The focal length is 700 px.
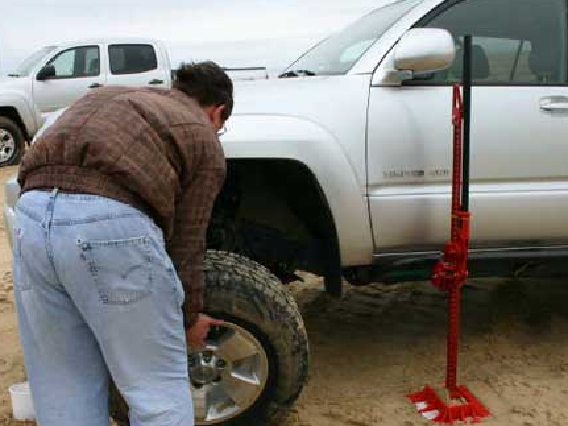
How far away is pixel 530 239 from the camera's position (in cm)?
326

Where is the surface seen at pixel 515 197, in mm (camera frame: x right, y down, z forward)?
(1040, -70, 3169)

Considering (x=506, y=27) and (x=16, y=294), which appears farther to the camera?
(x=506, y=27)

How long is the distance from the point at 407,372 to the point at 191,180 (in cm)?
199

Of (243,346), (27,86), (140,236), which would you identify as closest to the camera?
(140,236)

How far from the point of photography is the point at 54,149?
1897mm

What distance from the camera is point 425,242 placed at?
10.4 ft

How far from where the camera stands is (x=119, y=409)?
269cm

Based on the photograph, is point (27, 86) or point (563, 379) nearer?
point (563, 379)

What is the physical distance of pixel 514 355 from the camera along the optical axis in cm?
370

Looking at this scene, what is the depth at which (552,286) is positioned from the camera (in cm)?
478

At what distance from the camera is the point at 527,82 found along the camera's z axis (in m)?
3.27

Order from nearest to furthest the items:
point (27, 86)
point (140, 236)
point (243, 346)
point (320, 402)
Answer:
1. point (140, 236)
2. point (243, 346)
3. point (320, 402)
4. point (27, 86)

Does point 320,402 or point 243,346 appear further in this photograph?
point 320,402

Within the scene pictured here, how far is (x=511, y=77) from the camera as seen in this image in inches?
131

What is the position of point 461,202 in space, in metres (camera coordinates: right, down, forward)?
(0.73, -0.04, 2.88)

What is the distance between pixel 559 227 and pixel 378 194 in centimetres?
89

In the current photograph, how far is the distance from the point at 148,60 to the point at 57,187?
9.20 metres

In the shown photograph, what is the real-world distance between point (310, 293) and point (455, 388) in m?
1.73

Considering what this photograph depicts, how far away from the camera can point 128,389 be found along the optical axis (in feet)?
6.48

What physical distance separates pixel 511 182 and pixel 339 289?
0.91m

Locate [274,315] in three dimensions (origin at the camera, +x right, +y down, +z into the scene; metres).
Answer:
(-0.04, 0.40, 2.69)

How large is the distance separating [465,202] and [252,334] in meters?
1.01
